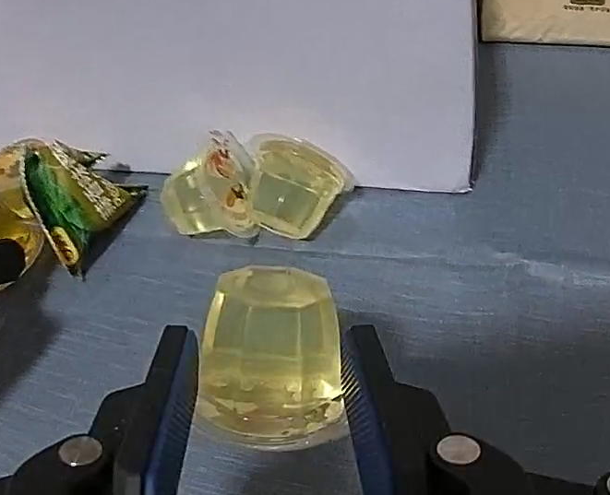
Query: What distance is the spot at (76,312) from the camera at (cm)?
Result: 23.2 centimeters.
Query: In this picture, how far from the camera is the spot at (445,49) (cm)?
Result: 19.3 centimeters.
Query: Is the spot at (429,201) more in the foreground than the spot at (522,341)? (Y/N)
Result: N.
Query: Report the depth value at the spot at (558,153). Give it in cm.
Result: 25.4 centimeters.
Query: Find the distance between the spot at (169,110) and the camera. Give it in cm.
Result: 25.0 centimeters.
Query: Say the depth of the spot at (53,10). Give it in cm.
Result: 21.8 centimeters.
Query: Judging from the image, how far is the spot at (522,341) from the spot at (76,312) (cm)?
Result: 18.2 centimeters.
